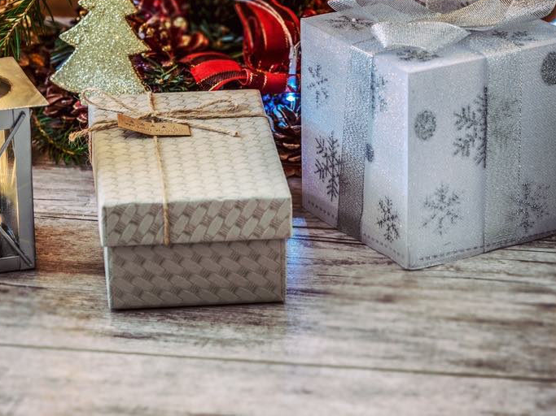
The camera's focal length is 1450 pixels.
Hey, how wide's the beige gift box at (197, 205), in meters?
0.093 meters
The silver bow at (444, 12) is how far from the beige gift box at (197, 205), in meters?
0.192 meters
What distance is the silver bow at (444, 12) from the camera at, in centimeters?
78.7 centimeters
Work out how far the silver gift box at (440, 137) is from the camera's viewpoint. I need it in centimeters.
72.7 centimeters
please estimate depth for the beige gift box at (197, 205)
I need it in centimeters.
69.2 centimeters
